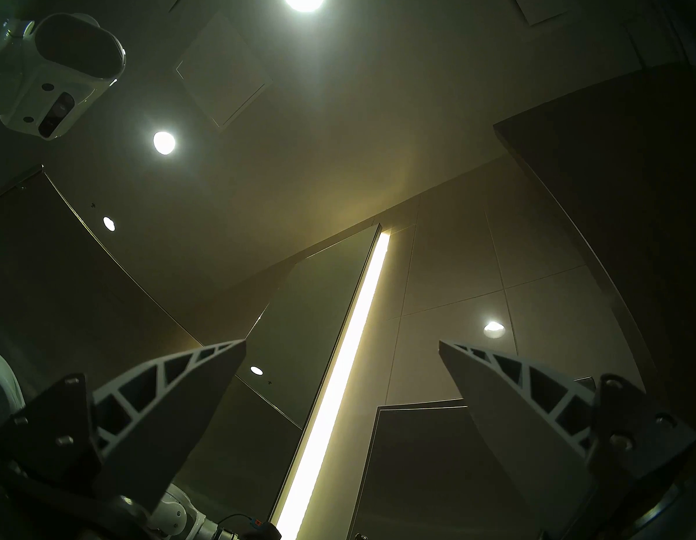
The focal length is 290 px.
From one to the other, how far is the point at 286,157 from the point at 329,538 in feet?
5.62

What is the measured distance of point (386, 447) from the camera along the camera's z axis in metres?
0.55

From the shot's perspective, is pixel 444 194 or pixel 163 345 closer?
pixel 163 345

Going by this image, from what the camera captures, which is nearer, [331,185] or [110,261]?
[110,261]

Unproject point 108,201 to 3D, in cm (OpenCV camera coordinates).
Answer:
(-225.0, -63.9, 232.8)

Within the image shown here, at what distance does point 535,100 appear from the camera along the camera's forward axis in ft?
3.74

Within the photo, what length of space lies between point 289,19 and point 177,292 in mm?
2711

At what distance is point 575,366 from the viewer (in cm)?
45.6

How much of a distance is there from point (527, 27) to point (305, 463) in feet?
5.75

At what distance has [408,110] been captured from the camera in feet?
4.37

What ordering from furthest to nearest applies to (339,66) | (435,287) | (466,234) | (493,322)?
(339,66)
(466,234)
(435,287)
(493,322)

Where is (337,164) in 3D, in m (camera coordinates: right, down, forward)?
(-0.061, -0.606, 1.604)

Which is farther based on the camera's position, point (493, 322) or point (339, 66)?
point (339, 66)

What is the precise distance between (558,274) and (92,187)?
11.307 feet

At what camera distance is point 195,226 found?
2208 millimetres

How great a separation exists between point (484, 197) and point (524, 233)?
358 millimetres

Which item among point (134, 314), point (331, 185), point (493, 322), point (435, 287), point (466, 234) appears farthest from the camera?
point (331, 185)

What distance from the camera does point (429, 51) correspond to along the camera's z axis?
1.15m

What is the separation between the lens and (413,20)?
1.09 metres

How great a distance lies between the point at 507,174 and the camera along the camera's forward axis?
45.65 inches

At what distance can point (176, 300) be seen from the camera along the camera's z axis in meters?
2.96

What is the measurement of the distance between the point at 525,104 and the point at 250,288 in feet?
6.66

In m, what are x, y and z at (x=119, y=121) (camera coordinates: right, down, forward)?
(-1.695, -1.103, 1.767)
